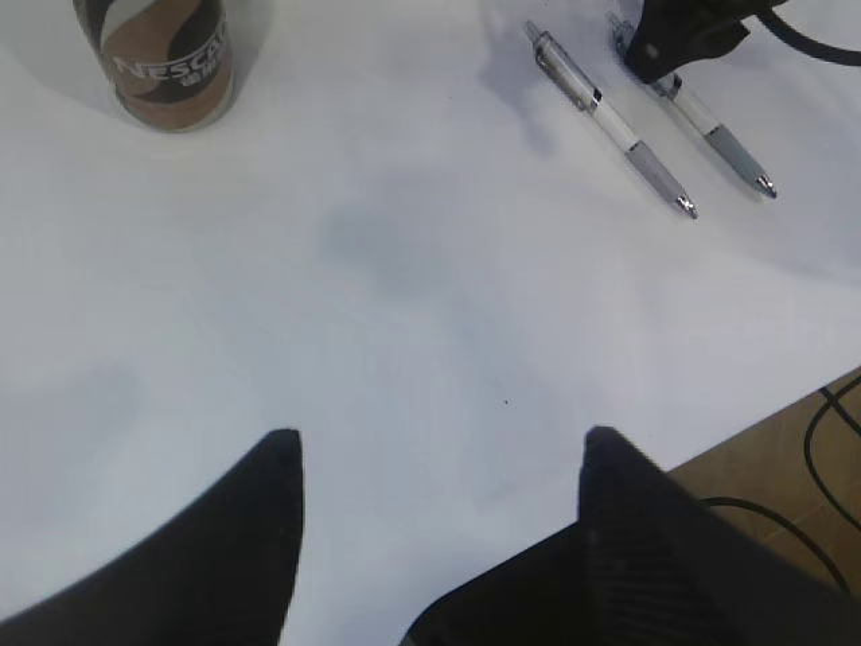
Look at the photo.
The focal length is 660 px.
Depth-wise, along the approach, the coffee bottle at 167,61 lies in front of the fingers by 18.7cm.
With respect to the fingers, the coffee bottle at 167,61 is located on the left.
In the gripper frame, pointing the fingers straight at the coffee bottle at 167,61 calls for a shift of 11.1cm to the left and 6.7cm up.
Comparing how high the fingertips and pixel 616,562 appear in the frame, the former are higher.
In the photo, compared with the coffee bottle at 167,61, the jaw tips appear lower.
